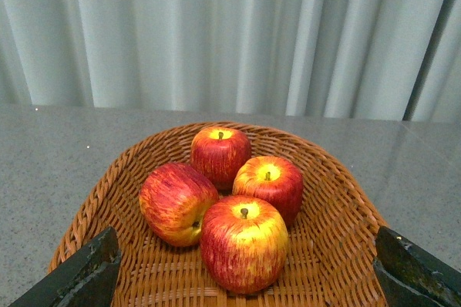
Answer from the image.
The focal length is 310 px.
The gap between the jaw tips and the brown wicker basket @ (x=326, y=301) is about 7.2in.
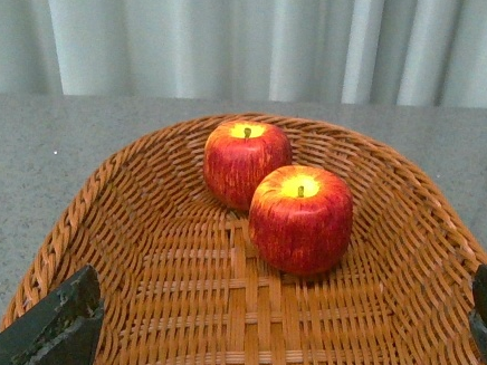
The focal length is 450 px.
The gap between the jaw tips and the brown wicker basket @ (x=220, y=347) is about 6.9in.
